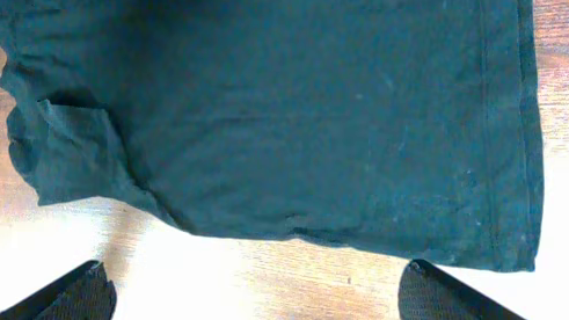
Question: Depth-wise, how much farther is the point at x=177, y=179 than the point at x=290, y=50? No need to be exact. Tell me briefly.
Answer: Relative to the point at x=290, y=50, the point at x=177, y=179 is further back by 2 inches.

Question: Find the depth of the point at x=546, y=154. No need to be exact. Tell me briefly.
Answer: The depth of the point at x=546, y=154 is 11 inches.

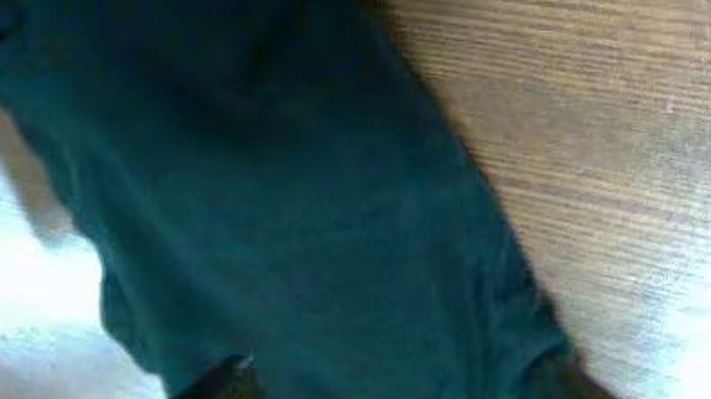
Question: Find the depth of the point at x=275, y=362. No need to be exact. Tell me briefly.
Answer: The depth of the point at x=275, y=362 is 8 inches.

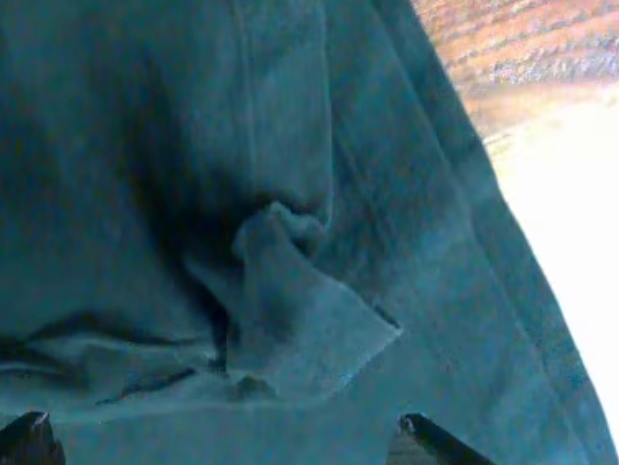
Question: Find the depth of the point at x=201, y=336. No need to be exact. Tell me briefly.
Answer: The depth of the point at x=201, y=336 is 6 inches.

